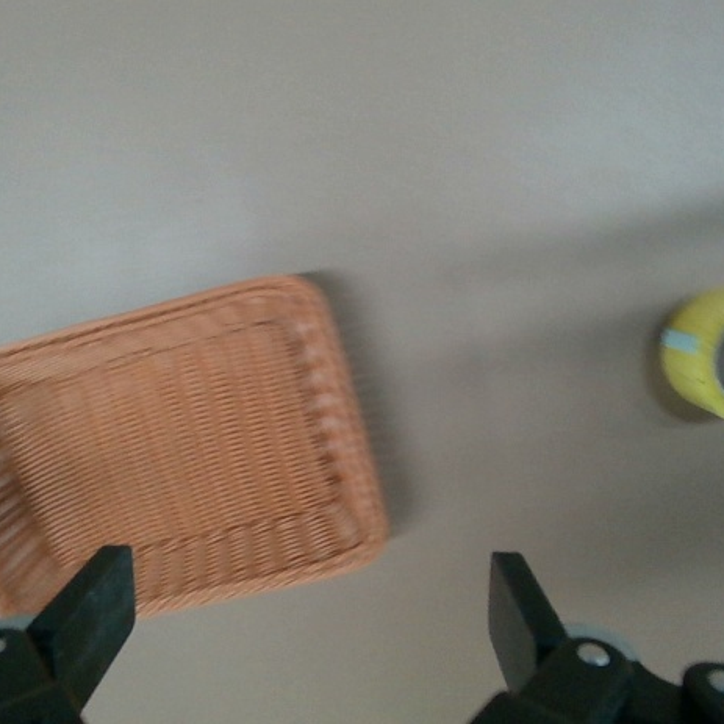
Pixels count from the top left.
tool tip to the tape @ (696, 371), in tool frame
Measure in cm.
Answer:
Go 28.1 cm right, 2.3 cm up and 31.2 cm forward.
